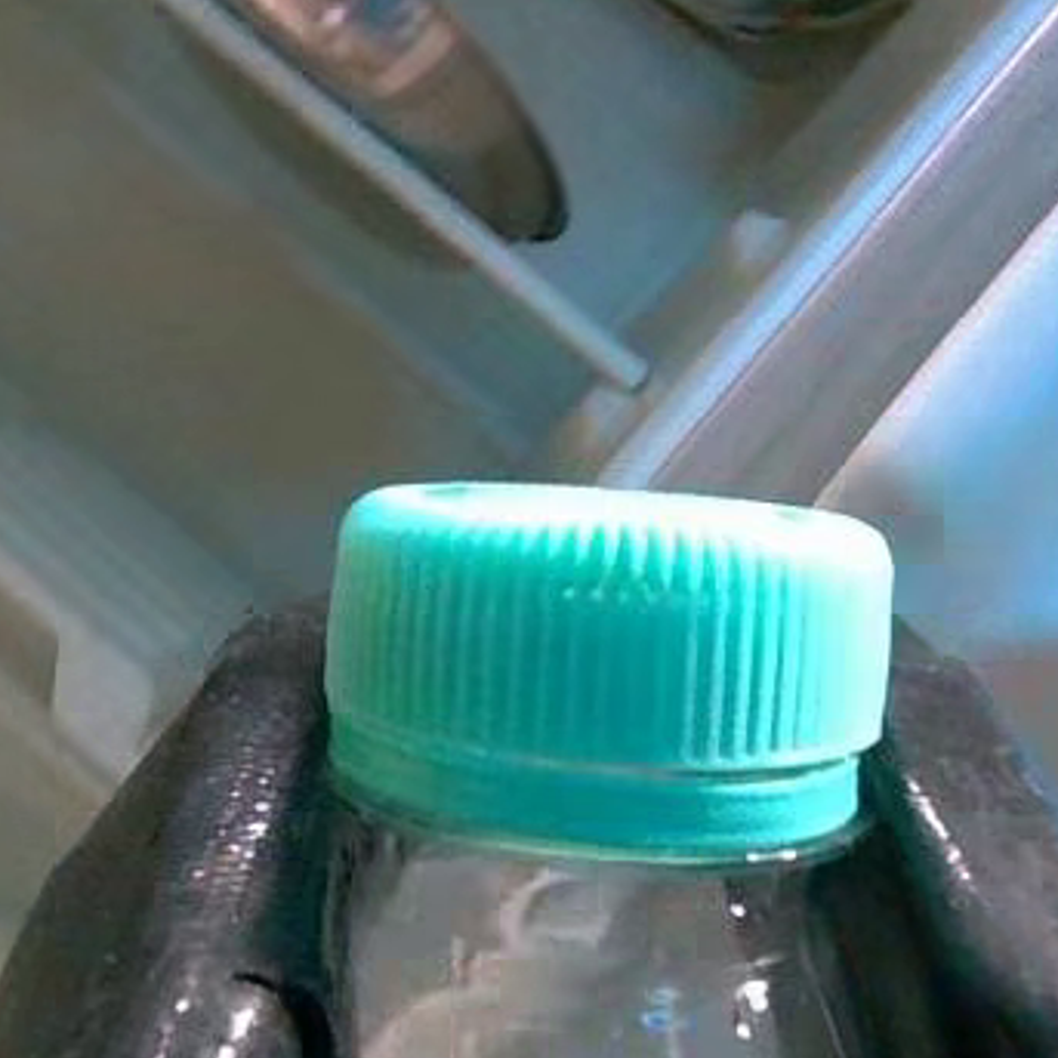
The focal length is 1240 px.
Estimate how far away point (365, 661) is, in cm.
7.0
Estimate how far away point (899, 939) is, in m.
0.065
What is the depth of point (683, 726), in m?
0.063
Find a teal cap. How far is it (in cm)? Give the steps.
Location: (578, 670)
Edges: (329, 654), (883, 691)
Span in the image = √((883 − 329)² + (691 − 654)²) = 555 px
Physical span ≈ 3.1 cm
Distance = focal length × physical span ÷ span in the image = 1240 × 3.1 ÷ 555 = 6.9 cm
